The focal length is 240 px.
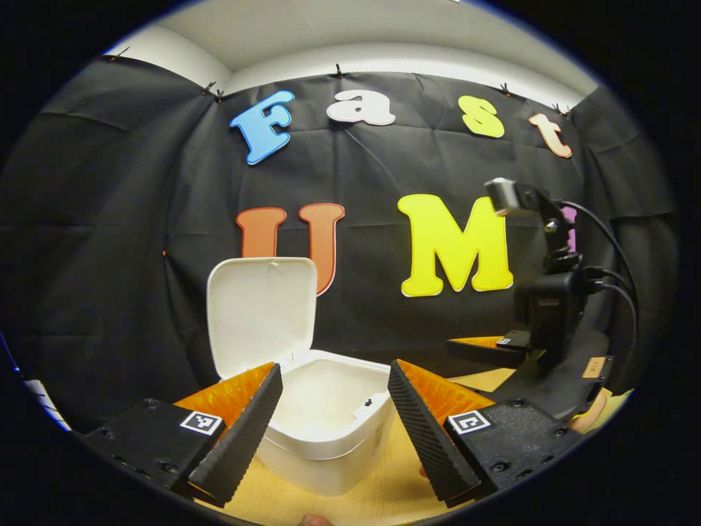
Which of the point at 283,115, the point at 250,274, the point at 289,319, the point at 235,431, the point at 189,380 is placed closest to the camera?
the point at 235,431

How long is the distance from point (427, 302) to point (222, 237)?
594 mm

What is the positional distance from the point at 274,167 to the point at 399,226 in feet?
1.338

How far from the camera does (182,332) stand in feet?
1.808

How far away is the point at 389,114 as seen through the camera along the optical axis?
0.610 meters

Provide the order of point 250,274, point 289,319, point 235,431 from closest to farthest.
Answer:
point 235,431, point 250,274, point 289,319

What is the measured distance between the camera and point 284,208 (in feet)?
1.970

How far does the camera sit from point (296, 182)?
0.606m

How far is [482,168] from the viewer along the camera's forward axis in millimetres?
584

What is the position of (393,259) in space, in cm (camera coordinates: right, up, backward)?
(10.9, 0.9, -57.6)

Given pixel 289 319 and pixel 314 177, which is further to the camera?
pixel 314 177

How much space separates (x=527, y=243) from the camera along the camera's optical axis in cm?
55.7

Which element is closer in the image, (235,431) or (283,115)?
(235,431)

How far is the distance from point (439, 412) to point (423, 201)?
0.586 metres

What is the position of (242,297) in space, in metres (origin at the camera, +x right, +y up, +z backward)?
(-0.127, -0.046, -0.250)

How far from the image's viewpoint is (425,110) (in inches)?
23.89

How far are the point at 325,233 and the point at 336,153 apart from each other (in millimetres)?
278

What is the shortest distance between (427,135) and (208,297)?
0.741m

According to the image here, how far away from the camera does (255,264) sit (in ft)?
0.852

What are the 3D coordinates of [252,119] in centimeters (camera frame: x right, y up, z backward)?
(-33.9, 57.9, -62.2)

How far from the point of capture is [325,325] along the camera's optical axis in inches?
22.62

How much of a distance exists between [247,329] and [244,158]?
0.632m

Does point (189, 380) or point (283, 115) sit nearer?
point (189, 380)
